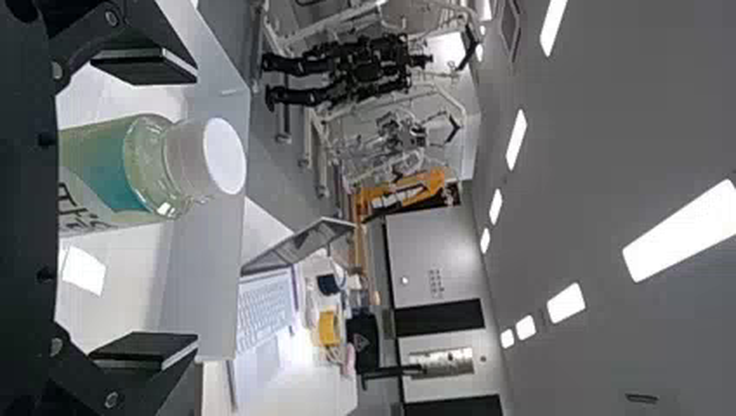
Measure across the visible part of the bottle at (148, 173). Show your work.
True size ≈ 5.1 cm
Opposite edges: (139, 115), (156, 221)
Apparent size = √((156 - 139)² + (221 - 115)²) = 107 px
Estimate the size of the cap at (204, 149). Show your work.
True size ≈ 3.6 cm
Opposite edges: (203, 121), (208, 197)
Apparent size = √((208 - 203)² + (197 - 121)²) = 76 px
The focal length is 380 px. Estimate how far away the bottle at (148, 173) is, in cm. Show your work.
Distance = focal length × true size / apparent size = 380 × 5.1 / 107 = 18.1 cm
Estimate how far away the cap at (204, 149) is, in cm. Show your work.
Distance = focal length × true size / apparent size = 380 × 3.6 / 76 = 18.0 cm
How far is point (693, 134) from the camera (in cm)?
224.6
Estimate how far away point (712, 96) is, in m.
2.081
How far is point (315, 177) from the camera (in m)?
4.324
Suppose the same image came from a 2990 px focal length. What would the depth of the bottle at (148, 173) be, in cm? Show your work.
Distance = focal length × true size / apparent size = 2990 × 5.1 / 107 = 142.5 cm
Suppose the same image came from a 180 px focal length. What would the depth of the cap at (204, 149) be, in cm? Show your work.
Distance = focal length × true size / apparent size = 180 × 3.6 / 76 = 8.5 cm
